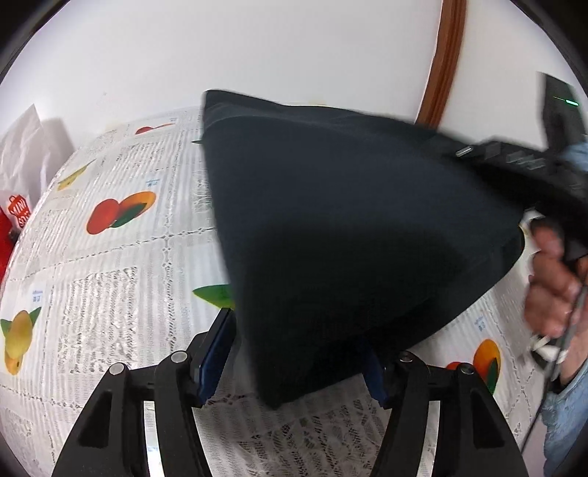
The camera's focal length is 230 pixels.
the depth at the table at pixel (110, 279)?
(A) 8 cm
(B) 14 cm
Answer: (B) 14 cm
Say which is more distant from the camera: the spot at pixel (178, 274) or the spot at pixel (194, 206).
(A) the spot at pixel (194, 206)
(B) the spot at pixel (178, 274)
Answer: (A) the spot at pixel (194, 206)
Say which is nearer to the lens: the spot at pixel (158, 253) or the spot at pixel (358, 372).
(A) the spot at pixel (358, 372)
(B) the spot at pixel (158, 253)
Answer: (A) the spot at pixel (358, 372)
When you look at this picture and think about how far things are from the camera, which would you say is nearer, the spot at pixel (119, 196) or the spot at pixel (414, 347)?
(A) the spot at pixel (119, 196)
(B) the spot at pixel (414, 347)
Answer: (B) the spot at pixel (414, 347)
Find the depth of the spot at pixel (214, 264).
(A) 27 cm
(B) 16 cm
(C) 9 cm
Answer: (B) 16 cm
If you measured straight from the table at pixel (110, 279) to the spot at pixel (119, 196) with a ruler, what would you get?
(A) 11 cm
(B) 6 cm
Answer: (A) 11 cm
